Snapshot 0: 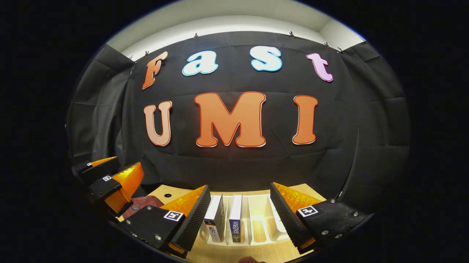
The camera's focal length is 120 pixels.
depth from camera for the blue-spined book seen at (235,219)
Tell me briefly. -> About 228 millimetres from the camera.
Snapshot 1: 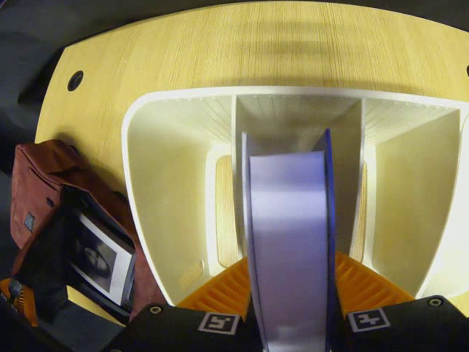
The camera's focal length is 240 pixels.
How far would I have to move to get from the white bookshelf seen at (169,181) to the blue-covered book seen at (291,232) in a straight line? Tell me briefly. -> Roughly 167 millimetres in a straight line.
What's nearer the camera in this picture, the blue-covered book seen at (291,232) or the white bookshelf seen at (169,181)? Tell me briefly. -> I'd say the blue-covered book.
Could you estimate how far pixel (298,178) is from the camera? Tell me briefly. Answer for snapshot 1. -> Roughly 95 millimetres.
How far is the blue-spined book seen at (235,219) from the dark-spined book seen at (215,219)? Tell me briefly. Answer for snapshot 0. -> ~59 millimetres
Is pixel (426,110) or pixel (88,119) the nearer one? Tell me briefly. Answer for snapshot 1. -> Pixel (426,110) is closer to the camera.
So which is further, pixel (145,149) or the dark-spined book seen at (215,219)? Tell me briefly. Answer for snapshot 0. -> Pixel (145,149) is the farther one.
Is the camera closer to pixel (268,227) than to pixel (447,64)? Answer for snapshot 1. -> yes
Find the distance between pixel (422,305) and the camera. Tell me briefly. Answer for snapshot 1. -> I'd estimate 54 millimetres.
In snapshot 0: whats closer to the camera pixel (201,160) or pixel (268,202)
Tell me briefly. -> Pixel (268,202) is closest.
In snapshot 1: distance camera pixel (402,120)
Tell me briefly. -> Roughly 144 millimetres from the viewpoint.
